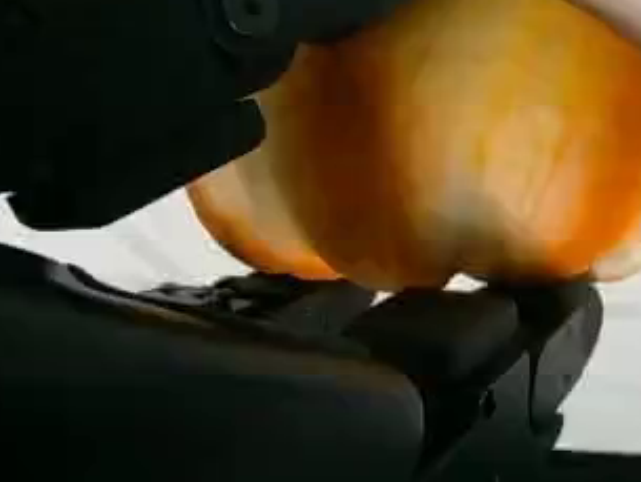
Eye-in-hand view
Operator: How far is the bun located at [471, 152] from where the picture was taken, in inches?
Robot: 4.4in
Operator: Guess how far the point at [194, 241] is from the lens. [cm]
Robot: 28.6cm
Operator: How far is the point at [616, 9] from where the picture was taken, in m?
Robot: 0.141m
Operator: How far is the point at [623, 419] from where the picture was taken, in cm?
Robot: 36.3cm
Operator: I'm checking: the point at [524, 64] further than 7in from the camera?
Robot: No
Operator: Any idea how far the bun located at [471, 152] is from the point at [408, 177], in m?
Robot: 0.010m
